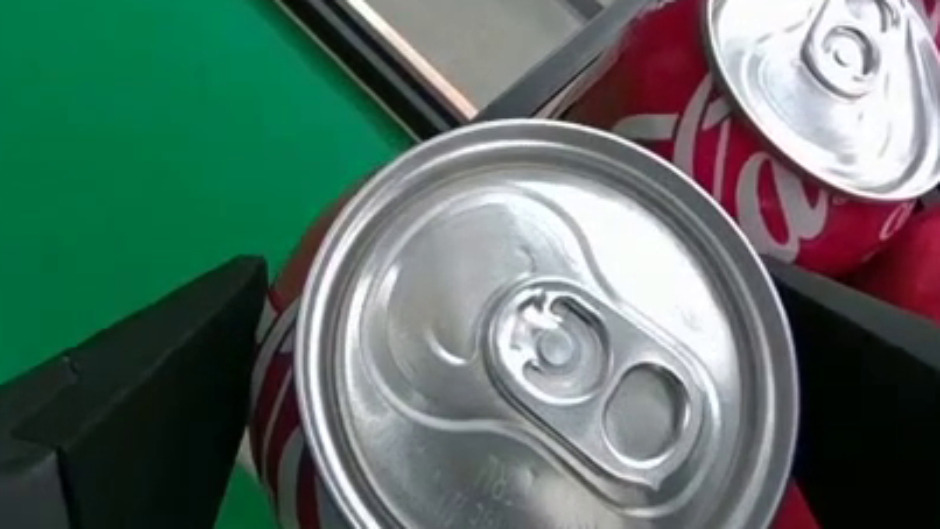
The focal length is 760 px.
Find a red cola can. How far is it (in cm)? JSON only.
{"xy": [773, 80], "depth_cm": 12.8}
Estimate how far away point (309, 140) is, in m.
0.404
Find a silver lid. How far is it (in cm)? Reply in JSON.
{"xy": [546, 371], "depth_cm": 7.8}
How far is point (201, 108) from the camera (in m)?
0.393
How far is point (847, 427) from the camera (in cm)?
8.3
